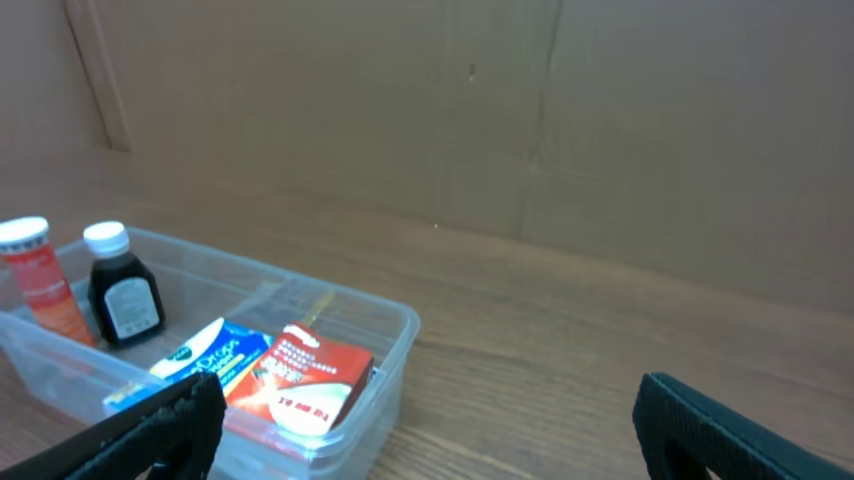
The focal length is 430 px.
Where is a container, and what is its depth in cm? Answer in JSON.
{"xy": [215, 284], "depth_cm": 39.7}
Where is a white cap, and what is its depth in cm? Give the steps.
Pixel: (104, 235)
Opposite edges: (102, 223), (111, 257)
Span in the image = sqrt((111 - 102)^2 + (257 - 223)^2) = 35 px
True span: about 3.1 cm
Distance = focal length * true span / span in the image = 430 * 3.1 / 35 = 38.1 cm
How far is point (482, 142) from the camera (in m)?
0.622
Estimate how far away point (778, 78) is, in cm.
47.0
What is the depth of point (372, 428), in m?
0.294
